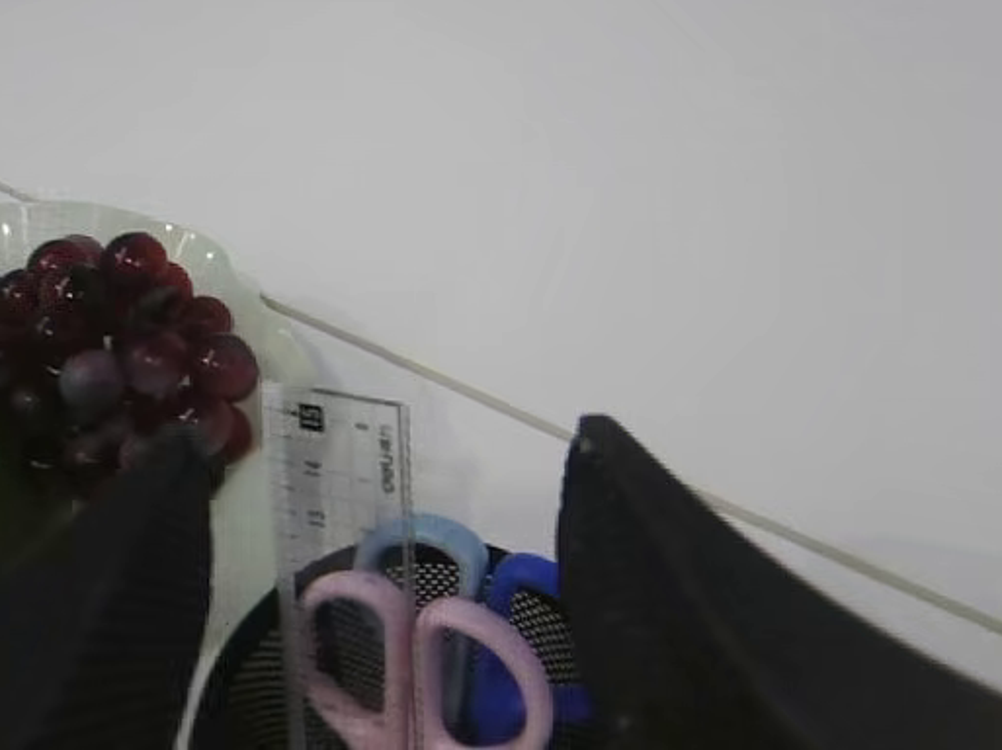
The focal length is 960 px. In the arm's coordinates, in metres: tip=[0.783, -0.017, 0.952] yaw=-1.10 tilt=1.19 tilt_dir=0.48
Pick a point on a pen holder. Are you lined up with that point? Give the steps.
Pen holder: at (258, 680)
Spot straight below the gripper: (385, 671)
Gap right in the picture ≈ -0.024 m
Gap up in the picture ≈ 0.003 m
Picture right, in the arm's axes = (cos(yaw), sin(yaw)) = (cos(-1.10), sin(-1.10)) = (0.454, -0.891)
Picture up, in the arm's axes = (-sin(yaw), cos(yaw)) = (0.891, 0.454)
Move = gap right × picture right + gap up × picture up = -0.024 × (0.454, -0.891) + 0.003 × (0.891, 0.454) = (-0.008, 0.023) m
New position = tip + move = (0.783, -0.017) + (-0.008, 0.023) = (0.775, 0.006) m
Length of the move = √((-0.008)² + 0.023²) = 0.024 m
Lined up (within 0.02 m)? 0.024 ≥ 0.02, so no
